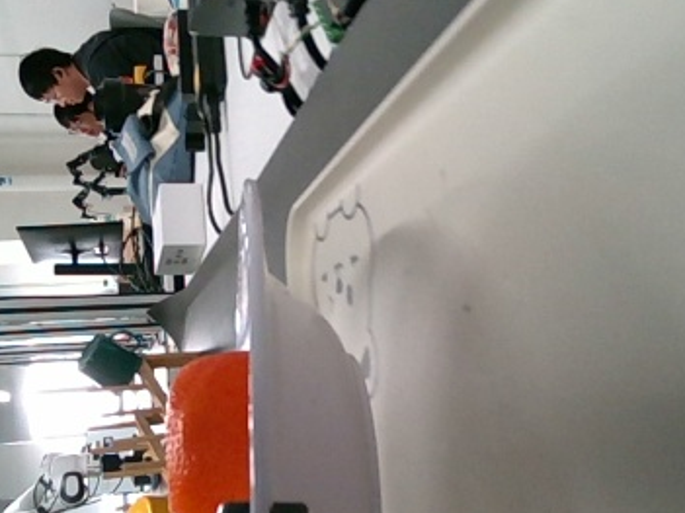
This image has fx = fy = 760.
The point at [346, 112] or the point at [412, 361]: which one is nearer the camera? The point at [412, 361]
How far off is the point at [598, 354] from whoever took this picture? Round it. About 0.18 m
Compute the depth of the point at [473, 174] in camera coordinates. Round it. About 0.24 m
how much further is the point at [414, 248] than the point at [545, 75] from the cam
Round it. About 0.09 m
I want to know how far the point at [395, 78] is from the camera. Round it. About 0.32 m
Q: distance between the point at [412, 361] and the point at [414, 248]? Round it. About 0.04 m
